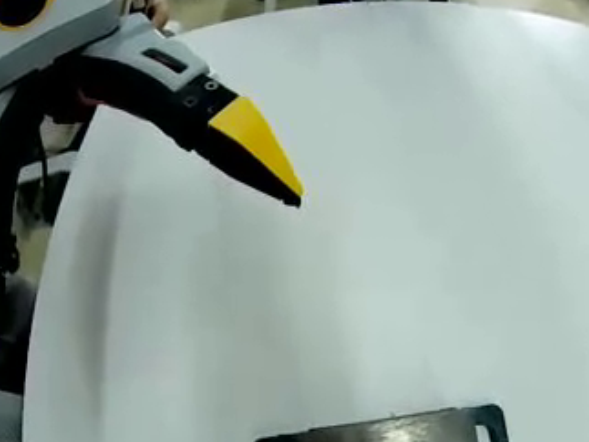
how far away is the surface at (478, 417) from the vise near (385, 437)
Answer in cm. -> 6.9 cm
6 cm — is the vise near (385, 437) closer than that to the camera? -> No
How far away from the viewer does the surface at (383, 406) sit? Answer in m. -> 0.187 m
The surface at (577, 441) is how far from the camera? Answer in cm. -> 15.3 cm
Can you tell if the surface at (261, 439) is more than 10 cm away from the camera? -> Yes
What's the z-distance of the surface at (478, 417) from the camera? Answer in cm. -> 17.0 cm
